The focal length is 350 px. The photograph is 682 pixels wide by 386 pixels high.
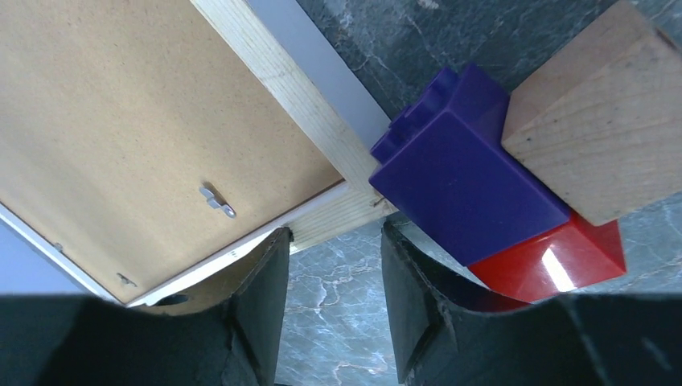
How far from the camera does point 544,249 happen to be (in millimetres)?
84

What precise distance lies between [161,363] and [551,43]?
10.5cm

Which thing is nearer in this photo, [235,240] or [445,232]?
[445,232]

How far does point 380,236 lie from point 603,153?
98 millimetres

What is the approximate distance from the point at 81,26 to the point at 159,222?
4.72 inches

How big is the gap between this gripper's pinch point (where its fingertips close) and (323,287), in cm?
6.6

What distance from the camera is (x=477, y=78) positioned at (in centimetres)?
8.9

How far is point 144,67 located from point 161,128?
3.0 cm

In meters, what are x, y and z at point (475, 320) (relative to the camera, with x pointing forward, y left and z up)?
(0.045, -0.018, -0.016)

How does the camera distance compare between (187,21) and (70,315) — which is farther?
(187,21)

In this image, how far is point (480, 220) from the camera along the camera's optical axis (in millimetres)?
87

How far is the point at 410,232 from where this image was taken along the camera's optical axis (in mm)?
145

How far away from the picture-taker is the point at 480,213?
86mm

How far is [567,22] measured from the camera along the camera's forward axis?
8.1 centimetres

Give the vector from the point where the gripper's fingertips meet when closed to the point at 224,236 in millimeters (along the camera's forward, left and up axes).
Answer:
(48, 64, -8)

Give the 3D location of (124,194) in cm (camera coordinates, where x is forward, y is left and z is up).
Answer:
(22.4, 13.9, 0.0)

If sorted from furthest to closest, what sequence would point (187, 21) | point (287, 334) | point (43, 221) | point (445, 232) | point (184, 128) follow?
point (43, 221), point (287, 334), point (184, 128), point (187, 21), point (445, 232)

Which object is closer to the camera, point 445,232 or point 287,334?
point 445,232

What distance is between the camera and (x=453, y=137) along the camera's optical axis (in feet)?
0.254

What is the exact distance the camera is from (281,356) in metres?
0.307

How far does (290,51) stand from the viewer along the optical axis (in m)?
0.097

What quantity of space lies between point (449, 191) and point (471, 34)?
0.043 meters

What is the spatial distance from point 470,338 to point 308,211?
0.318 feet

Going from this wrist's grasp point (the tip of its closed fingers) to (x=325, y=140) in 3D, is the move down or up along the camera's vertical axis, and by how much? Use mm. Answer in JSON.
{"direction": "up", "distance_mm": 34}

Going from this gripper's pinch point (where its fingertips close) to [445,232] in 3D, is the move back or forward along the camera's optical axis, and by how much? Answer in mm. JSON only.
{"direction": "back", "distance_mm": 55}

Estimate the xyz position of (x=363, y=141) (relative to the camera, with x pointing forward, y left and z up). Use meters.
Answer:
(0.104, -0.007, 0.016)

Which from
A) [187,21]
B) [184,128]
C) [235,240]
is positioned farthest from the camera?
[235,240]
